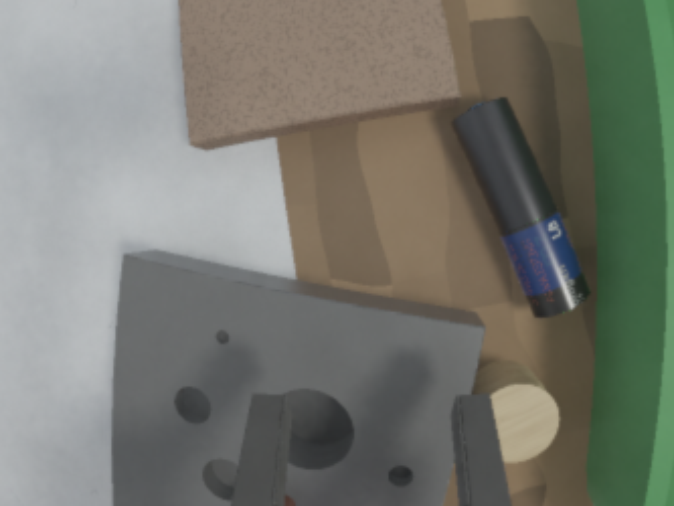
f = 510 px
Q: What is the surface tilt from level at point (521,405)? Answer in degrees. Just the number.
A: 0
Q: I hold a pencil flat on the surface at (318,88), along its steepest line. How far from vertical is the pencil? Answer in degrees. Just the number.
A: 90
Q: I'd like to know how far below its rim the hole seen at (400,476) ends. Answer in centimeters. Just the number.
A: 0.6
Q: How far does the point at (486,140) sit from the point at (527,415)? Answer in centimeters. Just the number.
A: 8.6
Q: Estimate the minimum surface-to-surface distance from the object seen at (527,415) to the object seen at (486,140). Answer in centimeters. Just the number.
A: 1.9
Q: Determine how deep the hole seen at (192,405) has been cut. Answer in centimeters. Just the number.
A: 0.6
